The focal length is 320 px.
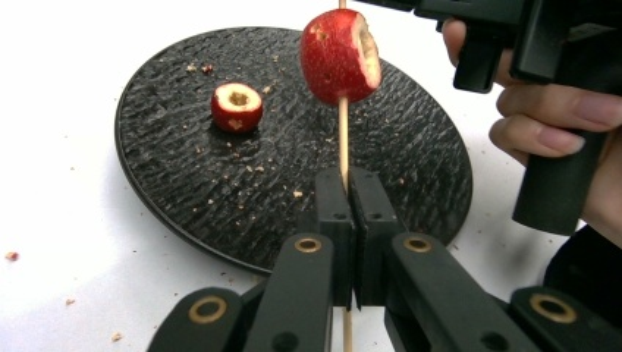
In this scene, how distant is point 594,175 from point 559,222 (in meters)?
0.025

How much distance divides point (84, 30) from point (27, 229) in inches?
6.63

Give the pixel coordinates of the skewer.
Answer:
(342, 132)

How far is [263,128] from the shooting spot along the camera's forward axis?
196mm

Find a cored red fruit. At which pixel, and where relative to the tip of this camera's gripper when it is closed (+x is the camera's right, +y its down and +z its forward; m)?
[339,56], offset (-0.002, -0.040, -0.028)

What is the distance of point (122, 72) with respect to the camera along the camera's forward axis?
21.3 cm

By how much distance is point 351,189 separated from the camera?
0.088 metres

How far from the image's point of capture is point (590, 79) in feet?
0.396

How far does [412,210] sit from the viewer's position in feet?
0.570

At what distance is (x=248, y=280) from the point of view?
0.144 meters

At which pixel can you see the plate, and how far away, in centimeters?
(182,191), 14.5 centimeters

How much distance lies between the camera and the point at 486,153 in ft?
0.822

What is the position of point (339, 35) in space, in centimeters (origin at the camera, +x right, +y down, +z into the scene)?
(0.8, -3.8, 8.5)

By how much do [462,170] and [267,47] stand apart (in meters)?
0.165

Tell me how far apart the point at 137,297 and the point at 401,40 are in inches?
13.49

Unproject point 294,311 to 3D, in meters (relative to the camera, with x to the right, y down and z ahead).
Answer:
(-0.003, 0.022, 0.052)

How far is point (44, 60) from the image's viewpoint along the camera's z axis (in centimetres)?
20.4

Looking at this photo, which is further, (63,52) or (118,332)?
(63,52)

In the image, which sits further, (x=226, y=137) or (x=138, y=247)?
(x=226, y=137)

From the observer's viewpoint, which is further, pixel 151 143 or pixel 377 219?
pixel 151 143
